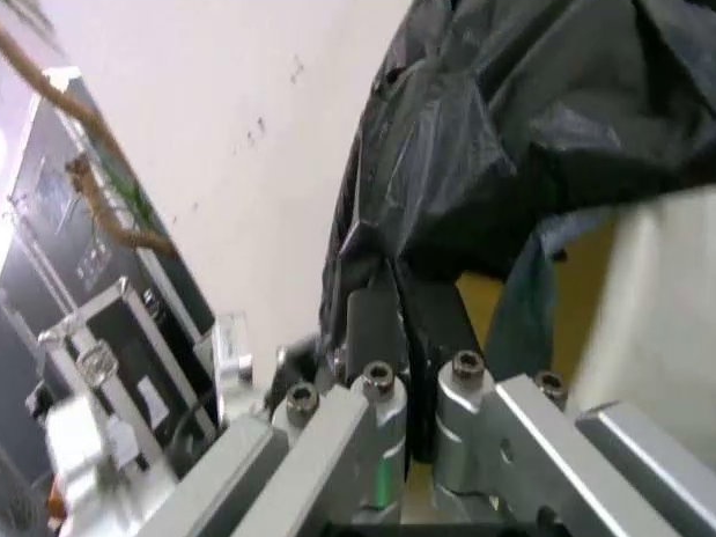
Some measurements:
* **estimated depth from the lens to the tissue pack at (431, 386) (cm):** tissue pack not visible
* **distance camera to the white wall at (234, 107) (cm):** 59.9
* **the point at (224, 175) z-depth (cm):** 65.6
